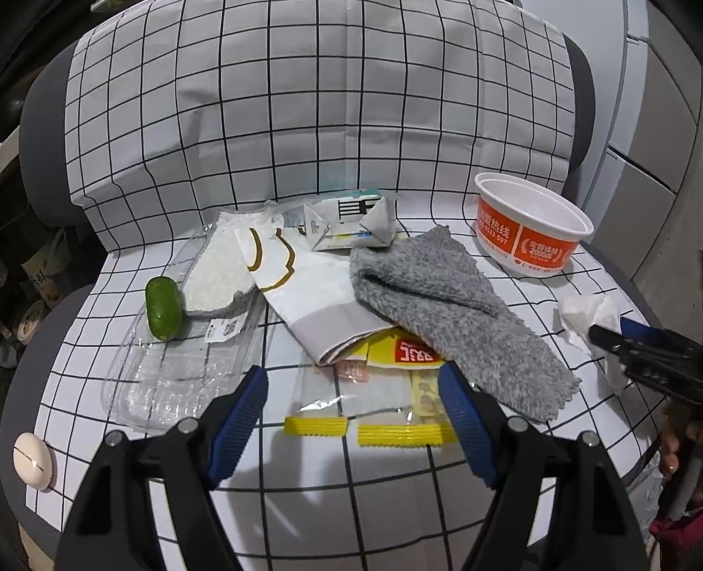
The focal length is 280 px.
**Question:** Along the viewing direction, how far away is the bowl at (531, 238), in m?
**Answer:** Around 0.218 meters

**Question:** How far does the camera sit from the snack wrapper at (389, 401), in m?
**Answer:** Around 0.153 meters

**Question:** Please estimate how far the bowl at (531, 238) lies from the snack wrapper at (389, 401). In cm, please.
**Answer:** Around 19.3 centimeters

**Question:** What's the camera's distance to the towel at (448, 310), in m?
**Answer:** Around 0.168 meters

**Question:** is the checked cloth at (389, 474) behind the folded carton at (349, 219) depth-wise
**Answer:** No

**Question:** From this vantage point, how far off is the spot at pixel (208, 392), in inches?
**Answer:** Around 6.3 inches

